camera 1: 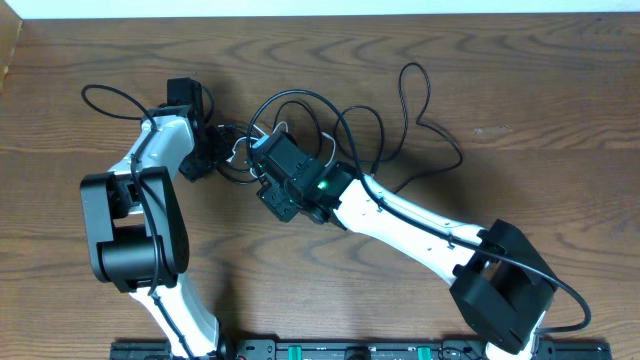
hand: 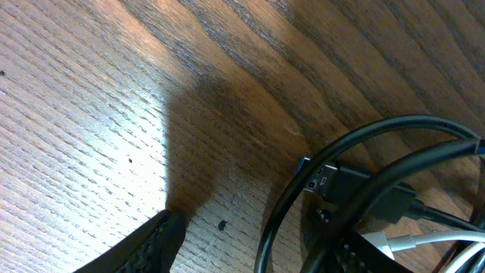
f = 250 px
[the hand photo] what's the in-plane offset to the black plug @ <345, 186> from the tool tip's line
38 mm right and 16 mm up in the end effector's frame.
